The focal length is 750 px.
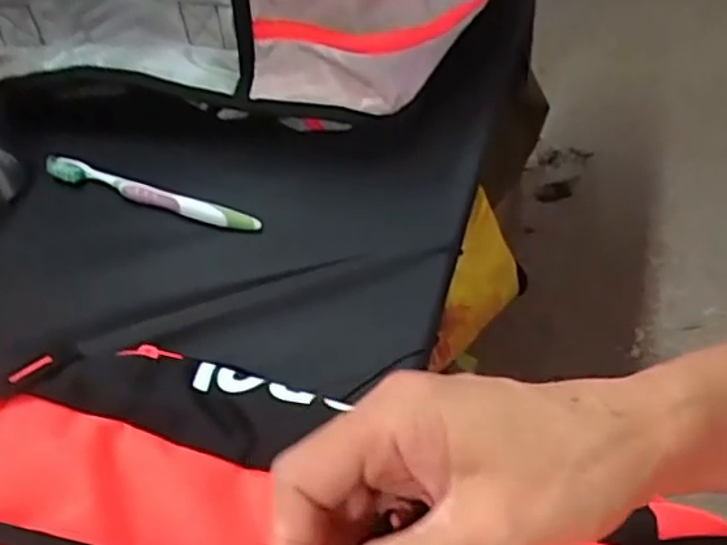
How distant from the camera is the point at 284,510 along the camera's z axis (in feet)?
0.748

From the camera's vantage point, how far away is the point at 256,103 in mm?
555

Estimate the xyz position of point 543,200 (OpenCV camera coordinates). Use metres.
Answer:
(0.398, -0.160, 1.654)

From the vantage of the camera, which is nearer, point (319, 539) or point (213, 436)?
point (319, 539)

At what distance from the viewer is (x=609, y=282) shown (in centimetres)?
154.1

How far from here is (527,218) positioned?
1.570 meters

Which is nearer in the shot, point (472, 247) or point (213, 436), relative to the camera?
point (213, 436)

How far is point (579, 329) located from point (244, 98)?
111.9 centimetres

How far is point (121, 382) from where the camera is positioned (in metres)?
0.380

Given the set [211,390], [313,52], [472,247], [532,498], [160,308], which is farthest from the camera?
[472,247]

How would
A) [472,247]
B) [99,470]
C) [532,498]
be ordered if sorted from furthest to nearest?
1. [472,247]
2. [99,470]
3. [532,498]

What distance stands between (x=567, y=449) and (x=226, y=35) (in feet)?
1.419

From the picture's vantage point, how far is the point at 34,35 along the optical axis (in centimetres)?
60.6

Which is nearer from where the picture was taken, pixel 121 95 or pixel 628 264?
pixel 121 95

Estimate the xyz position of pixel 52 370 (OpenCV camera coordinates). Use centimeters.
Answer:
(-15.4, 4.9, 37.2)

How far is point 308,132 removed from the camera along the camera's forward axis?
0.586 meters

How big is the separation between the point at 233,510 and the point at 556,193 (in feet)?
4.739

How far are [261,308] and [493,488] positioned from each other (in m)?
0.275

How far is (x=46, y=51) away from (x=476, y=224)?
1.360 ft

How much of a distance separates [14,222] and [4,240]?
0.055ft

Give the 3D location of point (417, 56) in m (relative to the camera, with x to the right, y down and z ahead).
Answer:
(0.039, -0.156, 0.540)

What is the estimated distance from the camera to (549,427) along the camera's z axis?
0.739 ft

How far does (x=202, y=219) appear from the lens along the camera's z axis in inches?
20.82
